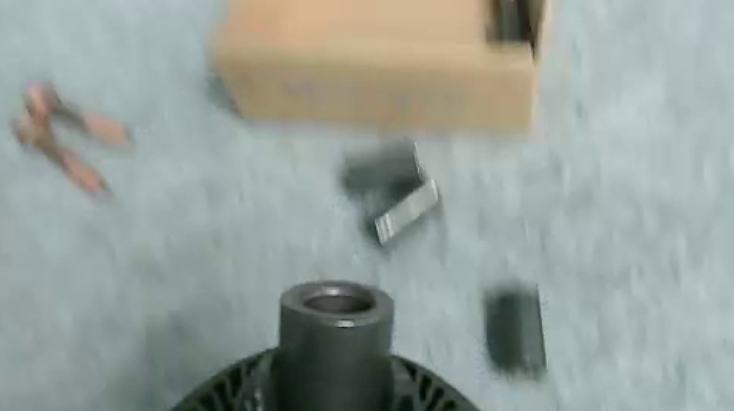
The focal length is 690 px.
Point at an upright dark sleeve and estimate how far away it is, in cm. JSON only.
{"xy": [335, 385], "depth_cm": 11.2}
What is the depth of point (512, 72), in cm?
29.7
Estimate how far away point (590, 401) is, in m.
0.27
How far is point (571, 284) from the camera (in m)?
0.29
